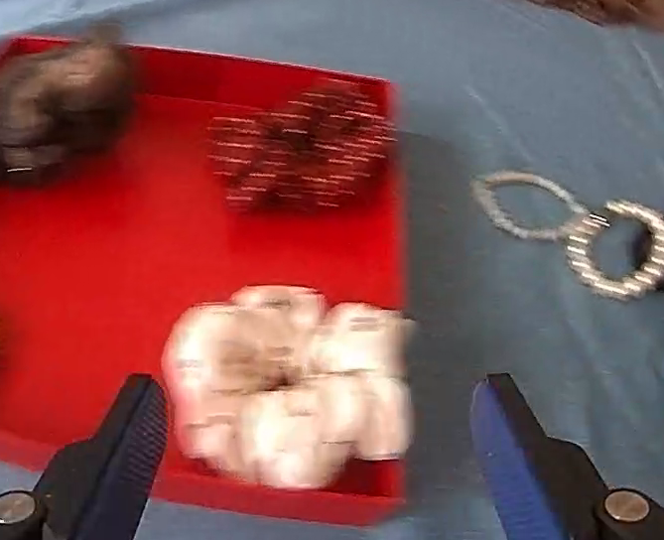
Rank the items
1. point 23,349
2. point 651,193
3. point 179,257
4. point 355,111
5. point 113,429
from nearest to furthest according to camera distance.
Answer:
point 113,429 < point 23,349 < point 179,257 < point 355,111 < point 651,193

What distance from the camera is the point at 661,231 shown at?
322 mm

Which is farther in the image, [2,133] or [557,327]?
[557,327]

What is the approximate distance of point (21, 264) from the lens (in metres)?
0.26

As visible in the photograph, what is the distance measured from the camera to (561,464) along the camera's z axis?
0.272 ft

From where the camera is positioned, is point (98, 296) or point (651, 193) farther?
point (651, 193)

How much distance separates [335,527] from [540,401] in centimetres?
11.1

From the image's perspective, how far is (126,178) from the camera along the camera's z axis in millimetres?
300

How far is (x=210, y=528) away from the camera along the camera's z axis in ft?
0.68

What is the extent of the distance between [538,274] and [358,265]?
9.9cm

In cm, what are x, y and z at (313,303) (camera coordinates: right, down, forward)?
(-0.8, 1.3, 24.4)

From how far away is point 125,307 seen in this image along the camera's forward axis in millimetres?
256

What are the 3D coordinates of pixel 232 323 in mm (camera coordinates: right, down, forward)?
(-36, 20, 222)

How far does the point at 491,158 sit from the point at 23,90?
265mm

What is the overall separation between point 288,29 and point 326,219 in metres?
0.18

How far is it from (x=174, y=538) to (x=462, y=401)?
133 millimetres

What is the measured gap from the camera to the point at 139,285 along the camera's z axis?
0.866ft

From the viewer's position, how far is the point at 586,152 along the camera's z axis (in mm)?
377

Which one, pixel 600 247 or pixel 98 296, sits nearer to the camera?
pixel 98 296

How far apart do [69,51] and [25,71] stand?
0.02 meters

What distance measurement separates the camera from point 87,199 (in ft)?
0.94

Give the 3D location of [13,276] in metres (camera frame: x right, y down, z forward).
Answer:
(-0.146, 0.005, 0.253)

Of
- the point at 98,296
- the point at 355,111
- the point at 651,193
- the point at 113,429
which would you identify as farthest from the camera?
the point at 651,193
